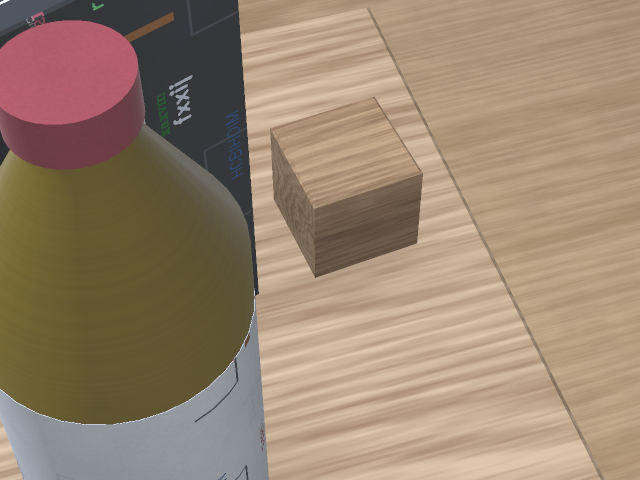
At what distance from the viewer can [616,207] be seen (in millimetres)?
1361

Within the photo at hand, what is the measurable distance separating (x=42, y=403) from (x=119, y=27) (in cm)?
10.2

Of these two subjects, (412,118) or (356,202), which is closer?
(356,202)

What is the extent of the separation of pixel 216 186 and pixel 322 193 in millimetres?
139

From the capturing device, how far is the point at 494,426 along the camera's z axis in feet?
1.422

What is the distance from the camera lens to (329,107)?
52.7 cm

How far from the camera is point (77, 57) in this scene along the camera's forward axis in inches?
10.36

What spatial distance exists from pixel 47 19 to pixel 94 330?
8.6cm

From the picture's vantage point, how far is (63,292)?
0.278 meters

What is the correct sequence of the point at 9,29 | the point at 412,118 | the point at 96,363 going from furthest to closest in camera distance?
the point at 412,118, the point at 9,29, the point at 96,363

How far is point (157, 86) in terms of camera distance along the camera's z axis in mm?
362

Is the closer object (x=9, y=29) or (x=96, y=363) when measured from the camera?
(x=96, y=363)

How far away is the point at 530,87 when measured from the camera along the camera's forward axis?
57.98 inches

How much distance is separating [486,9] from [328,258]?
1143 mm

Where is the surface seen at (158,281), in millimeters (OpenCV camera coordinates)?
(-35, 9, 282)

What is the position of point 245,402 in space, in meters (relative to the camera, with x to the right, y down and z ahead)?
(-0.019, 0.041, 0.331)

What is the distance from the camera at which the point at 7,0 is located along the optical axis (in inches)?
12.66

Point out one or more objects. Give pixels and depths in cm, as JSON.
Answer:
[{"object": "bottle", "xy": [117, 279], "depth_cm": 27.8}]
